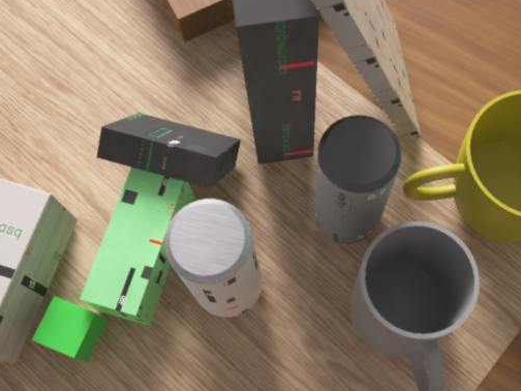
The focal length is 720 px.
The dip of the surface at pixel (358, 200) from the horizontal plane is 90°.
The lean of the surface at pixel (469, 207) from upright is 5°.
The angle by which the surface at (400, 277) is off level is 0°.
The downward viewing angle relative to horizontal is 71°.
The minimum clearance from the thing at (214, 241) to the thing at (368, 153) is 6 cm.
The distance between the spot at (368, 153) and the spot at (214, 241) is 11 cm.
